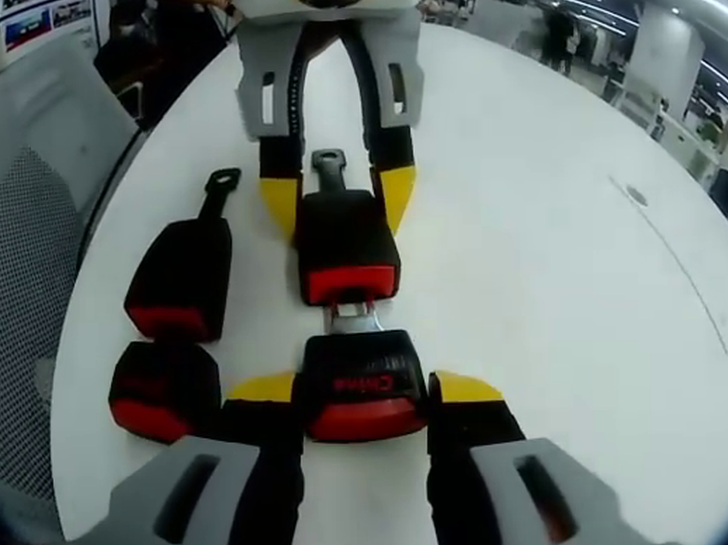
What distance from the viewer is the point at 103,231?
182mm

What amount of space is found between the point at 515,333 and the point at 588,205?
0.655ft

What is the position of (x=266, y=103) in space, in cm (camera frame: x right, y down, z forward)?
(-4.8, -8.3, 12.5)

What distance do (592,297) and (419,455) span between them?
0.173 m

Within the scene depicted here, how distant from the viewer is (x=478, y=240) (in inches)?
7.98

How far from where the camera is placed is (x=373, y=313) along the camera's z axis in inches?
5.92

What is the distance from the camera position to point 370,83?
5.16 inches

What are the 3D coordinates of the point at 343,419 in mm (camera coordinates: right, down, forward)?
(-7, 57, 106)

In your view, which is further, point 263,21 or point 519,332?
point 519,332

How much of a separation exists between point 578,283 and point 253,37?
26.2cm

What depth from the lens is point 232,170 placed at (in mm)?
227

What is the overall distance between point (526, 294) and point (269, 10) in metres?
0.213

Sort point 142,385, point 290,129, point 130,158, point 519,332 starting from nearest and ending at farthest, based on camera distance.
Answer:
point 142,385 → point 290,129 → point 519,332 → point 130,158

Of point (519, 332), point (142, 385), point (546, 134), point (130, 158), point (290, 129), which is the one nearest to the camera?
point (142, 385)

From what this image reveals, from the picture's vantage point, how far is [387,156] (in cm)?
15.3

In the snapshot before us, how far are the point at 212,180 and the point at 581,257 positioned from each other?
1.036 ft

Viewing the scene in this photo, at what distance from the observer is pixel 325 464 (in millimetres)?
112

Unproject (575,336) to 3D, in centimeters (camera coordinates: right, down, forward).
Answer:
(14.0, 4.5, 15.9)

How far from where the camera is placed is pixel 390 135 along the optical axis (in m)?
0.147

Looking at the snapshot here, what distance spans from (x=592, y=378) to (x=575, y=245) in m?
0.121

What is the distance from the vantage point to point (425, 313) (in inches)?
6.49

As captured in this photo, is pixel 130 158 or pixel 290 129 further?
pixel 130 158

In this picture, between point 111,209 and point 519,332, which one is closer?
point 519,332
